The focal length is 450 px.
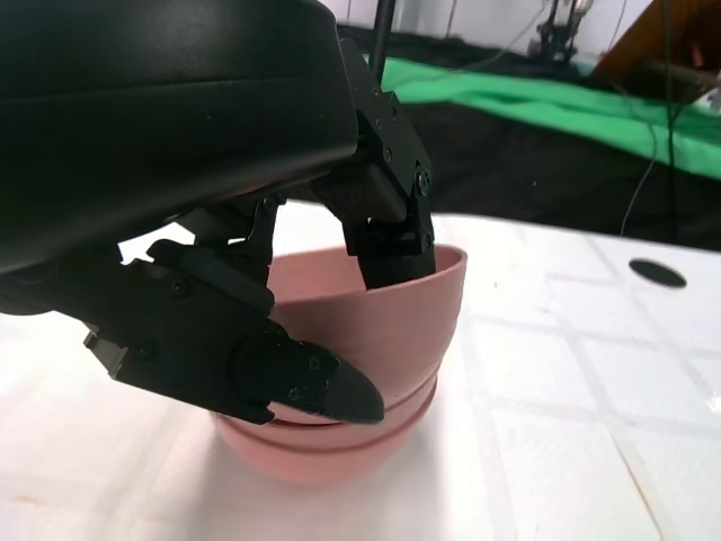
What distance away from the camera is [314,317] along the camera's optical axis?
12.5 cm

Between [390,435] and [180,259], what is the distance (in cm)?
12.9

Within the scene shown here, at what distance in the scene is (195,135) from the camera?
6.1 centimetres

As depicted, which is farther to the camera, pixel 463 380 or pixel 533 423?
pixel 463 380

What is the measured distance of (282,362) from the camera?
100mm

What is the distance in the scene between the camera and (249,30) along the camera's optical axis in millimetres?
66

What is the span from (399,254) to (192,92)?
9.0cm

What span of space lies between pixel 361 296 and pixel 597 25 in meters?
1.813

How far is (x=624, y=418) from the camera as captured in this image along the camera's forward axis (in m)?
0.289

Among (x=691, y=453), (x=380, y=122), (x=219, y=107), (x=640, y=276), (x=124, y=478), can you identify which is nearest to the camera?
(x=219, y=107)

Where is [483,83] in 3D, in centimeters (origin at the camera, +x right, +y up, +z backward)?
(19.8, 31.5, -75.1)

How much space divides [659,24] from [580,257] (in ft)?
2.027

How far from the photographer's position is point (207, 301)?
0.088 meters

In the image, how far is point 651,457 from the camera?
266mm

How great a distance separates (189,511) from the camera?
7.91 inches

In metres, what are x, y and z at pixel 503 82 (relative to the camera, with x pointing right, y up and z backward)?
(0.240, 0.331, -0.782)

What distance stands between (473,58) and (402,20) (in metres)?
0.567

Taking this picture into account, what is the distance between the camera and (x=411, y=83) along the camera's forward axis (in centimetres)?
70.5

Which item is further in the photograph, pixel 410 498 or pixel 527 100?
pixel 527 100

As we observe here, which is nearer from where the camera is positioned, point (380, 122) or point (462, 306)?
point (380, 122)

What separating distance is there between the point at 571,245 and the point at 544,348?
0.217 m

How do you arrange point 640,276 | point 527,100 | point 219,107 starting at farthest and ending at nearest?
point 527,100
point 640,276
point 219,107

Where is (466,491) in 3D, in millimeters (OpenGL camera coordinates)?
(52, -115, -230)
